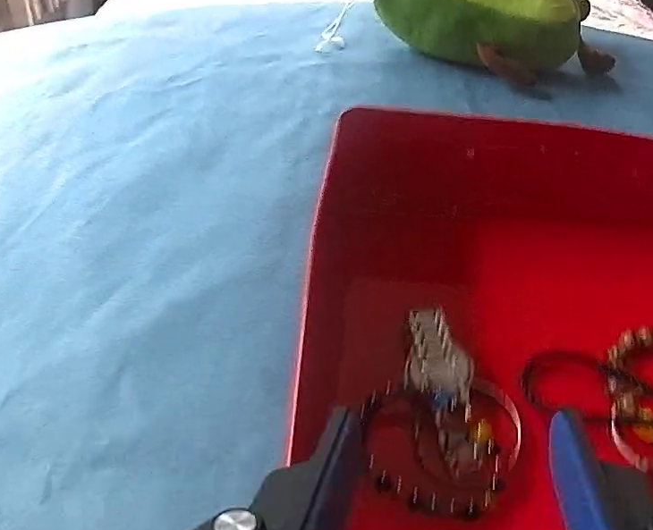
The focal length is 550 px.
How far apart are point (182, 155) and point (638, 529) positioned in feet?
1.18

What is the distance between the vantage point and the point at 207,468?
8.95 inches

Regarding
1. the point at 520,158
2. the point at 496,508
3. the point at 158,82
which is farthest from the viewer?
the point at 158,82

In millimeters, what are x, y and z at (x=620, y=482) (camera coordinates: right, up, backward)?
(50, -38, -81)

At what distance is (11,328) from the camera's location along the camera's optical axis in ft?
0.93

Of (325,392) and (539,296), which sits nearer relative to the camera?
(325,392)

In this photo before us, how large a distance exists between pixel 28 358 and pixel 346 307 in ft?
0.59

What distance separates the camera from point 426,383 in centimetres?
23.9

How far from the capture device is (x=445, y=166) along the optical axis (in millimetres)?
307

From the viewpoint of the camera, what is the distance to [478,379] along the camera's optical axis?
246 millimetres

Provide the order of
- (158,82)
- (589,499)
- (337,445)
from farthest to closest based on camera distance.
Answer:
(158,82) → (337,445) → (589,499)

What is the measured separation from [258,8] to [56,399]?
1.491 ft

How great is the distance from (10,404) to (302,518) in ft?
0.78

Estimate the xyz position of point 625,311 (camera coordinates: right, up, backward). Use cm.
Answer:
(16.5, -2.5, -27.5)

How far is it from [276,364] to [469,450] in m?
0.10

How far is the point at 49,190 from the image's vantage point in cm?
36.1

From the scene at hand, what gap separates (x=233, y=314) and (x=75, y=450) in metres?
0.11

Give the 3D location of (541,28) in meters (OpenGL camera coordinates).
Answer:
(0.166, 0.197, -0.396)

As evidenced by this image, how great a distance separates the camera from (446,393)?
9.15 inches

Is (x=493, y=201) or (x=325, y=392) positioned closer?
(x=325, y=392)

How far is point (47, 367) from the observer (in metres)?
0.26

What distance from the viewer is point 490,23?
1.321ft

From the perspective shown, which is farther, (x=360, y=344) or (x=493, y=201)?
(x=493, y=201)
